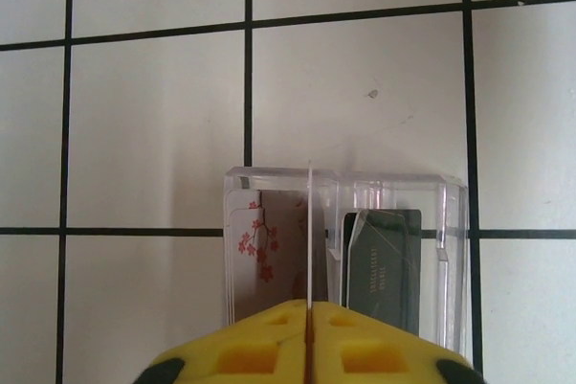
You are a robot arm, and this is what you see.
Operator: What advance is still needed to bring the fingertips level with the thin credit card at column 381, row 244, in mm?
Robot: Roughly 37 mm.
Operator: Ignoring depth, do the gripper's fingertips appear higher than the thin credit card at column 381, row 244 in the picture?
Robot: No.
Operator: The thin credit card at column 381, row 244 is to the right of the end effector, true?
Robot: Yes.
